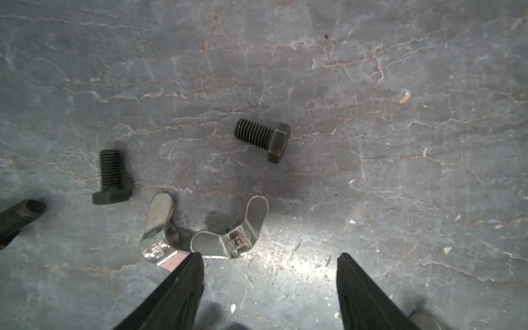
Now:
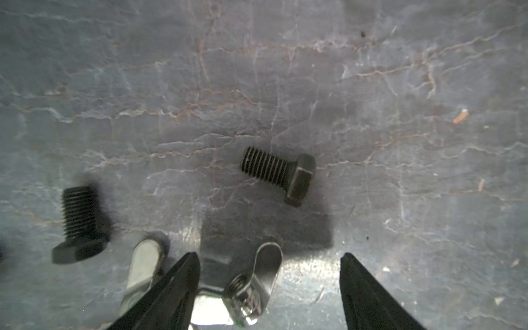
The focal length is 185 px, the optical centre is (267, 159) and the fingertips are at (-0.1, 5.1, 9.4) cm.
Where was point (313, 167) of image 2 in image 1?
[287, 130]
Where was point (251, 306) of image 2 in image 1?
[242, 241]
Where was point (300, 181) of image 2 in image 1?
[277, 139]
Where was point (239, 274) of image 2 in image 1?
[233, 223]
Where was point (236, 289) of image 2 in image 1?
[230, 229]
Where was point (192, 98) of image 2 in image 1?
[198, 83]
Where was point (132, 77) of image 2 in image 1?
[154, 68]
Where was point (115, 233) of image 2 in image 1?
[136, 189]
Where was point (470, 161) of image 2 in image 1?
[414, 133]
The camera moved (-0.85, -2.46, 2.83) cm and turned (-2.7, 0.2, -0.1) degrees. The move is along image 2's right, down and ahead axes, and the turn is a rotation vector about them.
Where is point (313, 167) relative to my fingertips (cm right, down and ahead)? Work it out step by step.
Match in image 1: (287, 130)
Lens distortion: small
Without the rotation = (287, 130) rotated by (2.7, -0.2, 0.1) degrees = (287, 121)
Shift in y = 121 - 167 = -46 px
Pixels from centre = 121 - 159 = -38 px
Depth = (focal length · move down - pixels from centre · move ahead) / shift = (185 · (-2.46) - (-38) · 2.83) / (-46) = (-455.1 - (-107.54)) / (-46) = -347.56 / (-46) = 7.6 cm
Right of the camera = (x - centre x) · depth / focal length = (313 - 267) · 7.6 / 185 = 1.9 cm
Down from the camera = (y - centre y) · depth / focal length = (167 - 159) · 7.6 / 185 = 0.3 cm
From the fingertips = (right, down, depth) - fingertips = (1.9, 0.3, 7.6) - (-0.1, 5.1, 9.4) = (2.0, -4.8, -1.8) cm
Is that point where the fingertips would close? no
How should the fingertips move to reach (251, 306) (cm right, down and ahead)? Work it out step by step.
Match in image 1: (242, 241)
Lens distortion: small
Without the rotation = (242, 241) rotated by (2.7, -0.2, 0.1) degrees = (242, 231)
Shift in y = 231 - 306 = -75 px
Pixels from centre = 231 - 159 = 72 px
Depth = (focal length · move down - pixels from centre · move ahead) / shift = (185 · (-2.46) - 72 · 2.83) / (-75) = (-455.1 - 203.76) / (-75) = -658.86 / (-75) = 8.8 cm
Right of the camera ≈ -0.8 cm
Down from the camera ≈ 6.6 cm
From the fingertips = (right, down, depth) - fingertips = (-0.8, 6.6, 8.8) - (-0.1, 5.1, 9.4) = (-0.7, 1.5, -0.6) cm
Is that point where the fingertips would close? maybe
